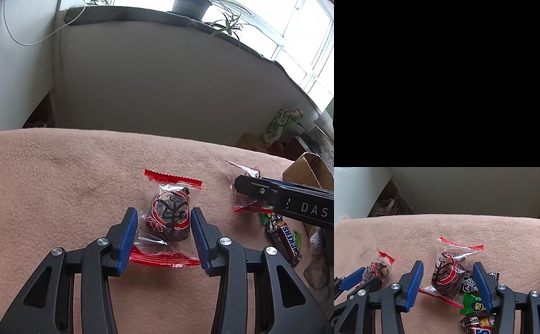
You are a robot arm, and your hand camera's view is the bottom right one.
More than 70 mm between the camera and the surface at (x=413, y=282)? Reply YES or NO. YES
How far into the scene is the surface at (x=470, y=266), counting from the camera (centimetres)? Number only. 13.7
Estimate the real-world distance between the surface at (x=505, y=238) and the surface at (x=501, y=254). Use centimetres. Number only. 2.3
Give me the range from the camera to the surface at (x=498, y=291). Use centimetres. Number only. 7.2
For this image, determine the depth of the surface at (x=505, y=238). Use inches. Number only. 5.3
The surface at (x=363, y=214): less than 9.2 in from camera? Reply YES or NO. NO
